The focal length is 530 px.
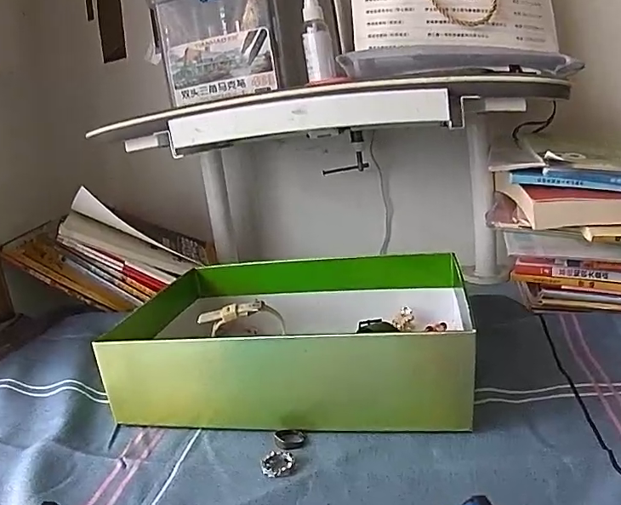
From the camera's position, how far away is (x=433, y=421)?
1.077 feet

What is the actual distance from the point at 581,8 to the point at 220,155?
571mm

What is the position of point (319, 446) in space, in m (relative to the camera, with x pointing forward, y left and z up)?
(0.332, -0.007, -0.128)

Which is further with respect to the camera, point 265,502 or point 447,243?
point 447,243

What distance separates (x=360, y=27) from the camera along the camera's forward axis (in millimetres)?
578

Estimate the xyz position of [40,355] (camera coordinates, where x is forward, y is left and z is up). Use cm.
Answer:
(54.8, 31.6, -11.0)

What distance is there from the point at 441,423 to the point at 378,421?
43 mm

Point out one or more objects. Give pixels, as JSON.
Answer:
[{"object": "sparkling ring", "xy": [277, 464]}]

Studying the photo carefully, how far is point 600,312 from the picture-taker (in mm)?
474

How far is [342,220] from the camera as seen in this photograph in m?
0.75

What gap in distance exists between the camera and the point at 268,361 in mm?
340

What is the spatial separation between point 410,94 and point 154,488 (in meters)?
0.35

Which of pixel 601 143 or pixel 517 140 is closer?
pixel 601 143

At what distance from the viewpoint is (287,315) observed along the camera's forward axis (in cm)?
51.7

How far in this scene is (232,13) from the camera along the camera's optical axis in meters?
0.56

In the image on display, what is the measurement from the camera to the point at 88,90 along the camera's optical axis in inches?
29.80

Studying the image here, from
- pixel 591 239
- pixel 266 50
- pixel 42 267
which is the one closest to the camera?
pixel 591 239

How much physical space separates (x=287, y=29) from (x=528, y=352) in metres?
0.43
